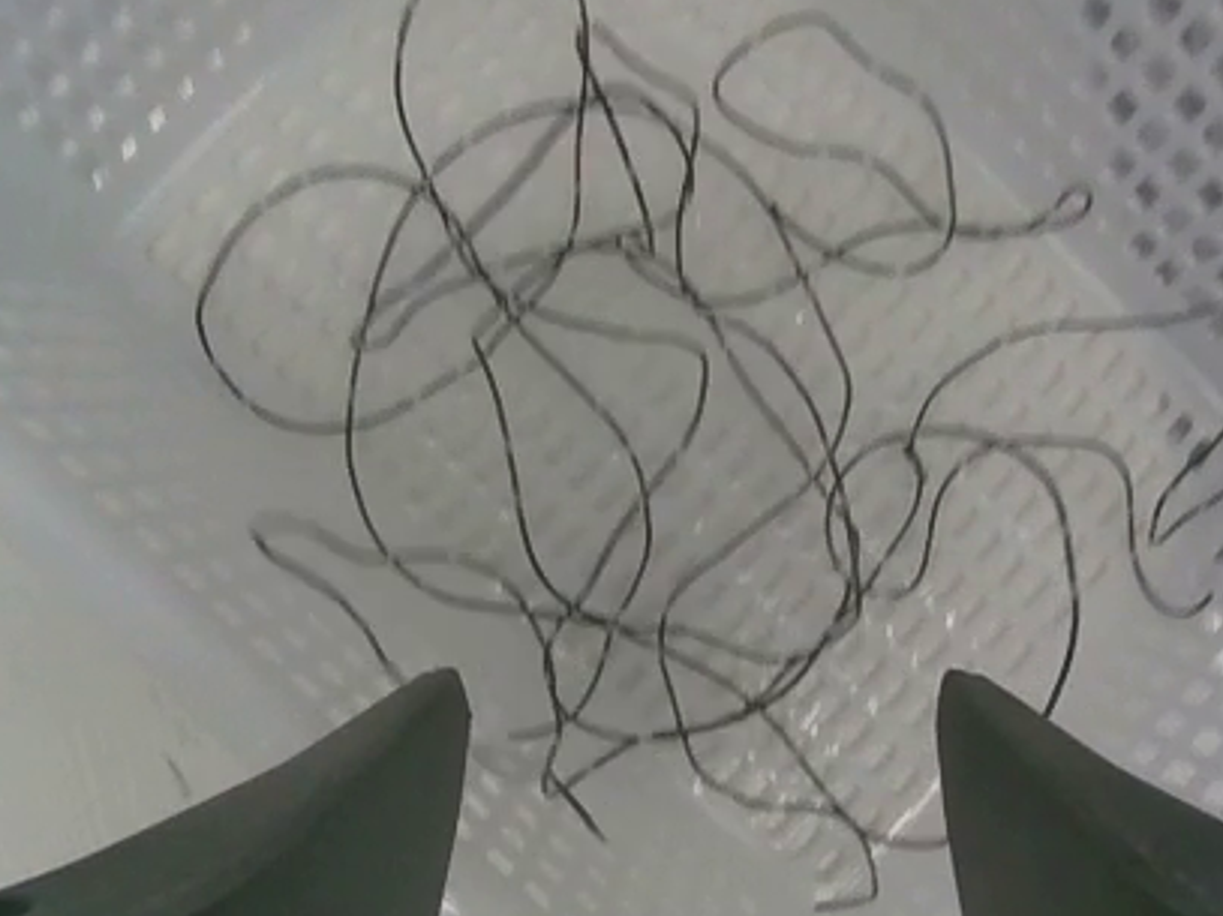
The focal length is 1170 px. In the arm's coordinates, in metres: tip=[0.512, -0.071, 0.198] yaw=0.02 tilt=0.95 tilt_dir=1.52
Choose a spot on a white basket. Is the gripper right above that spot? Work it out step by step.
White basket: at (28, 61)
Going straight down, the gripper lands at: (645, 676)
Error right in the picture ≈ -0.144 m
Error up in the picture ≈ 0.143 m
Picture right, in the arm's axes = (cos(yaw), sin(yaw)) = (cos(0.02), sin(0.02)) = (1.000, 0.020)
Picture up, in the arm's axes = (-sin(yaw), cos(yaw)) = (-0.020, 1.000)
Move = error right × picture right + error up × picture up = -0.144 × (1.000, 0.020) + 0.143 × (-0.020, 1.000) = (-0.147, 0.140) m
Target = tip + move = (0.512, -0.071) + (-0.147, 0.140) = (0.365, 0.069) m
Length of the move = √((-0.147)² + 0.140²) = 0.203 m
Lined up (within 0.02 m)? 0.203 ≥ 0.02, so no
